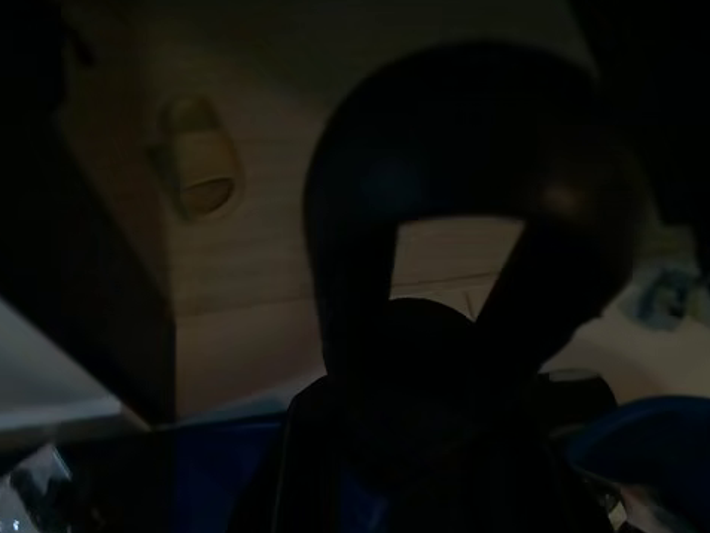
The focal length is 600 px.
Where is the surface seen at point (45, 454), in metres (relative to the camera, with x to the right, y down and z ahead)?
(-0.364, 0.221, 0.696)

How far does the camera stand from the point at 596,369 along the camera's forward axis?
0.752 metres

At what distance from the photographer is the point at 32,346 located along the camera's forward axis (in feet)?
1.701

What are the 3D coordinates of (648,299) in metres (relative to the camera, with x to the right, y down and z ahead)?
(0.384, 0.044, 0.792)

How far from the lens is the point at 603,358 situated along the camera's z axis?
0.760 m

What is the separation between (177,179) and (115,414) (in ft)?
1.141

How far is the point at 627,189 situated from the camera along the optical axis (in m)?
0.046

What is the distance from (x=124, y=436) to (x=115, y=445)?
14 mm

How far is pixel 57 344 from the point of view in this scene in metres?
0.512

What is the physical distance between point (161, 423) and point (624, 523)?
51.6 cm

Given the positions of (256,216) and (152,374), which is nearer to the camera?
(152,374)

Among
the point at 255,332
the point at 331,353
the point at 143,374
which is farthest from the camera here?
the point at 255,332

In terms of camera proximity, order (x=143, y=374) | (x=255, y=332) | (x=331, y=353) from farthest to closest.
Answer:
(x=255, y=332), (x=143, y=374), (x=331, y=353)

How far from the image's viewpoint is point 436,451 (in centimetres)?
7.4

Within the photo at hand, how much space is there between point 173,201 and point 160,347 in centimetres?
26.0

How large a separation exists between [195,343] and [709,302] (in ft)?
2.216

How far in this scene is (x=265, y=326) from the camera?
0.797 m

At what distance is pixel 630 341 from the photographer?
77.0cm

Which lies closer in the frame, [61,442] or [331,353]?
[331,353]

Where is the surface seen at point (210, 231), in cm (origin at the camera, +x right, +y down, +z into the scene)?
(-20.6, -4.9, 86.4)

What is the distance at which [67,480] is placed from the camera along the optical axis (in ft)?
2.273

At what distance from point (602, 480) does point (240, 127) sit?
705mm
